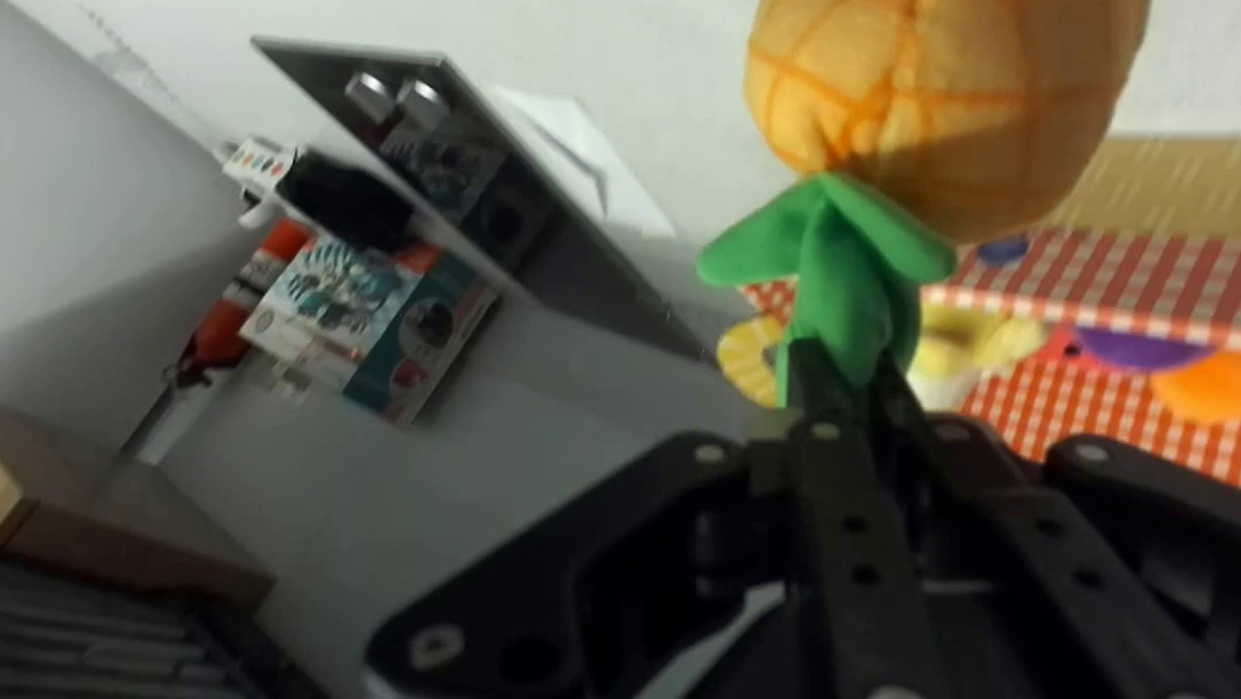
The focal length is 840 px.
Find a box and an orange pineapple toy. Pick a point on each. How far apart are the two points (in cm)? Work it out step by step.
Box: at (366, 320), depth ≈ 115.9 cm
Orange pineapple toy: at (948, 24), depth ≈ 13.9 cm
Gap in the image plane ≈ 48.9 cm
Depth gap = 115.9 − 13.9 = 102.0 cm
Straight-line distance = √(gap in the image plane² + depth gap²) = √(48.9² + 102.0²) = 113.1 cm
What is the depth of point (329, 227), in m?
1.129
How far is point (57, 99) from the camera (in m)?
1.323
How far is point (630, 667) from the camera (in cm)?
10.5
